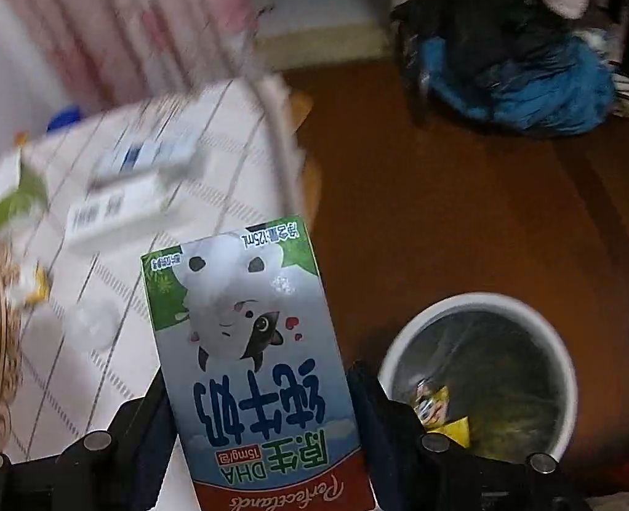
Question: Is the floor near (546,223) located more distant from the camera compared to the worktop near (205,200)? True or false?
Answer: True.

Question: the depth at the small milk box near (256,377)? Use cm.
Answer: About 9.6cm.

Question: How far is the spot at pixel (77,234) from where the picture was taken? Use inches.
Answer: About 11.0in.

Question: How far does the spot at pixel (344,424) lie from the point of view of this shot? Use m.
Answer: About 0.095m.

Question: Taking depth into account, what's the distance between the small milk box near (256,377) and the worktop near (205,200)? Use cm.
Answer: About 25.5cm.

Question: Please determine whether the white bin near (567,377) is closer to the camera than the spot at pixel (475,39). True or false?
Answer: True.

